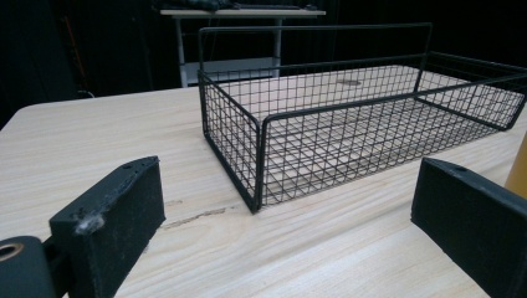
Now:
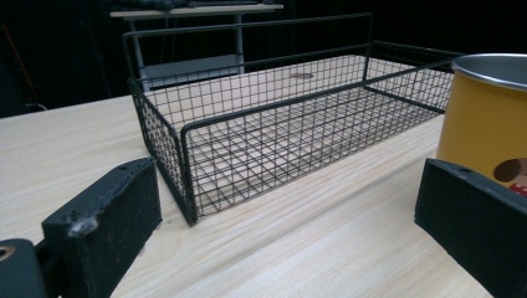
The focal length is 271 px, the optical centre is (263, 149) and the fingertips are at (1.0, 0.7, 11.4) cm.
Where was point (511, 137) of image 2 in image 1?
out of view
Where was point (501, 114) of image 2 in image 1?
out of view
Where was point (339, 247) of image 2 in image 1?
[401, 250]
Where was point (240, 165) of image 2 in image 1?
[297, 162]
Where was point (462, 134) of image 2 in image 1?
out of view
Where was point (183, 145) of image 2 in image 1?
[262, 135]
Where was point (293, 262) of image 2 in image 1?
[356, 258]
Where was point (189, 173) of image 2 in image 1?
[263, 161]
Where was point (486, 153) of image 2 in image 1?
out of view
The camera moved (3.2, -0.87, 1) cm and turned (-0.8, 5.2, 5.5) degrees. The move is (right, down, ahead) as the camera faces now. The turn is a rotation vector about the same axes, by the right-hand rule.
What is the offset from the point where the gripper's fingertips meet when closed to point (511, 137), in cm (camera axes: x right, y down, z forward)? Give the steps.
Same point in image 1: out of view, so can't triangulate
Estimated depth ~ 12.9 cm
Right of the camera = (x - centre x) * depth / focal length = (511 - 263) * 12.9 / 271 = 11.8 cm
Down from the camera = (y - centre y) * depth / focal length = (137 - 149) * 12.9 / 271 = -0.6 cm
Offset = (right, down, depth) - fingertips = (11.8, -0.6, 12.9) - (1.0, 0.7, 11.4) = (10.8, -1.3, 1.5) cm
Would closing now pinch that exact spot? no
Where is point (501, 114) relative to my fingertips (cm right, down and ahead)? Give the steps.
Same point in image 1: out of view, so can't triangulate
Estimated depth ~ 12.9 cm
Right of the camera ~ 11.5 cm
Down from the camera ~ -1.7 cm
Offset = (right, down, depth) - fingertips = (11.5, -1.7, 12.9) - (1.0, 0.7, 11.4) = (10.5, -2.4, 1.5) cm
Would closing now pinch that exact spot? no
